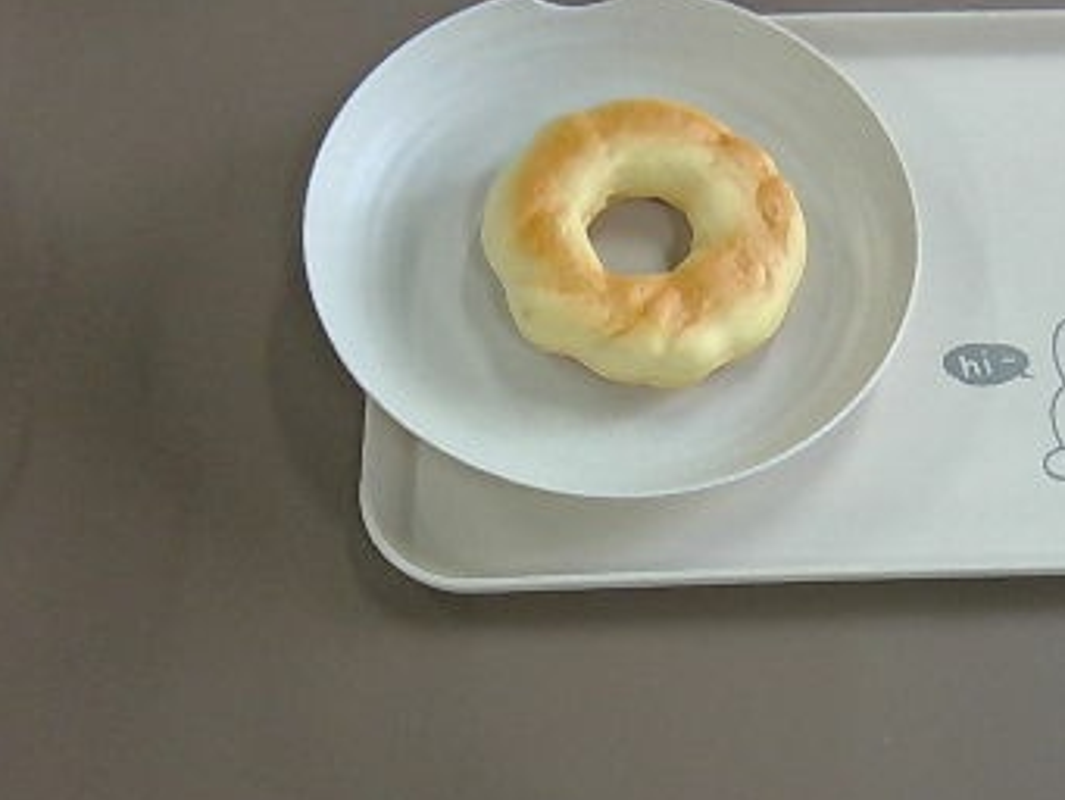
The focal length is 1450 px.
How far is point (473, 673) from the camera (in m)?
0.440
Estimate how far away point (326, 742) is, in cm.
43.1
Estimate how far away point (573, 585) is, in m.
0.443
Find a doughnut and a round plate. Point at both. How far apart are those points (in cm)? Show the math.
Doughnut: pixel (666, 329), depth: about 45.0 cm
Round plate: pixel (404, 285), depth: about 47.9 cm
Difference across the image: about 8.9 cm
Depth difference = 47.9 - 45.0 = 2.9 cm
Distance = sqrt(difference across the image^2 + depth difference^2) = sqrt(8.9^2 + 2.9^2) = 9.4 cm
